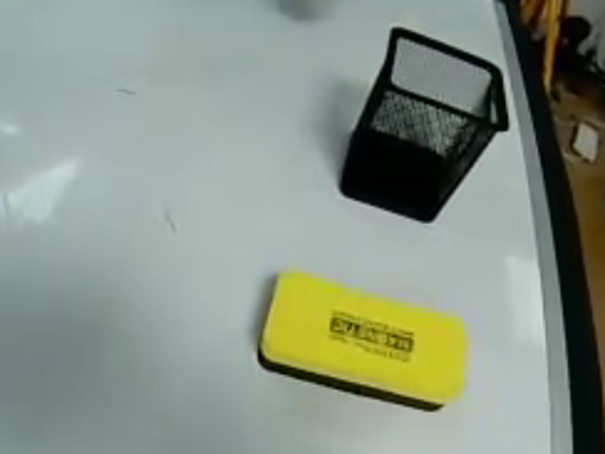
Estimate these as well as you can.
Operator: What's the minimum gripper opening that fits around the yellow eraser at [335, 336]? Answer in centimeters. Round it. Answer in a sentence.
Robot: Side to side, the width of the yellow eraser at [335, 336] is about 5 cm.
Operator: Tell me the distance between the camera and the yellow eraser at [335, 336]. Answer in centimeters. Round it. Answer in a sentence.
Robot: The camera is separated from the yellow eraser at [335, 336] by 27 cm.
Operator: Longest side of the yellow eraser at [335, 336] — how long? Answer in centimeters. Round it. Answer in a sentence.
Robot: Taking its longest dimension, the yellow eraser at [335, 336] measures about 11 cm.
